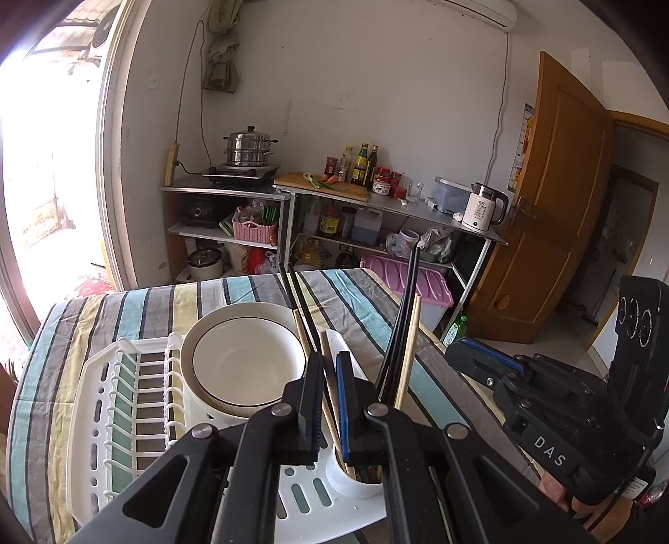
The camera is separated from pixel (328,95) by 1.196 m.
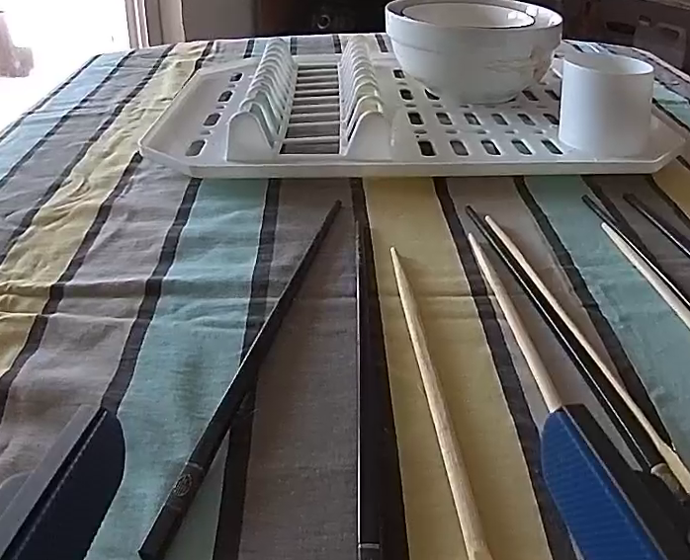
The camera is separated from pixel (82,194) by 0.373 m.
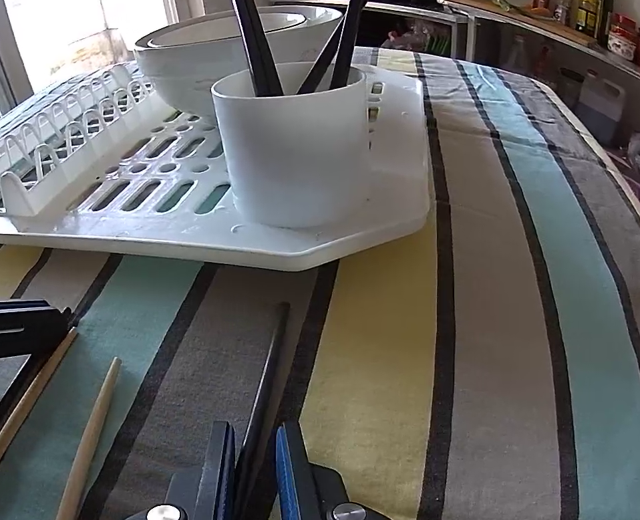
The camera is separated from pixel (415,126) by 0.258 m.
